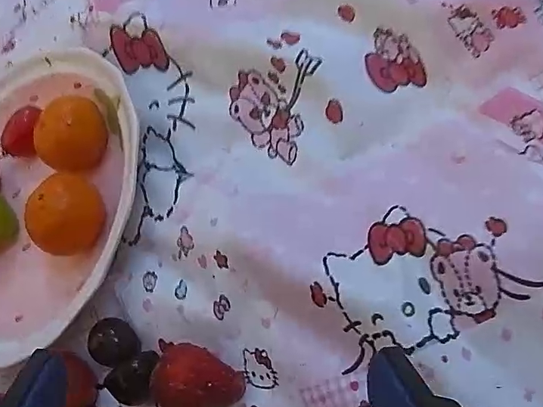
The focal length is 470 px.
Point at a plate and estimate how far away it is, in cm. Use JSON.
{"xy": [24, 296], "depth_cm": 25.8}
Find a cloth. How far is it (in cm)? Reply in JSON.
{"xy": [491, 17], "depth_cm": 15.5}
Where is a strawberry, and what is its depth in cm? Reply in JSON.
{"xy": [192, 382], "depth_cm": 17.3}
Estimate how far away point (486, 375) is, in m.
0.13
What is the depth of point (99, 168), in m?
0.25
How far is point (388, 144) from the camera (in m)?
0.18
